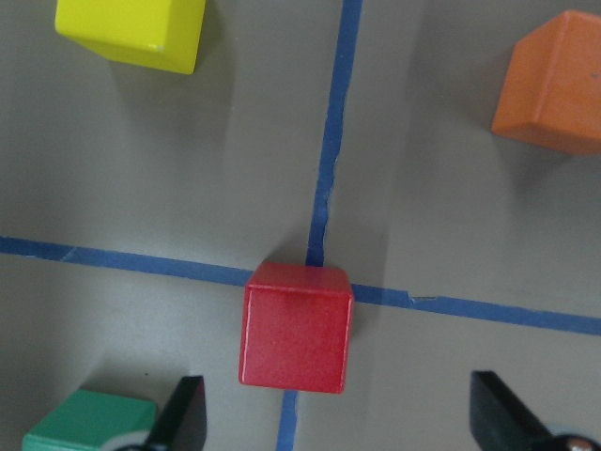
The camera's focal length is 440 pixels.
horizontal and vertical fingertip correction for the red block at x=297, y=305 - left: 14 mm and up: 18 mm
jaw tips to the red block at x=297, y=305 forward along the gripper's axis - 37 mm
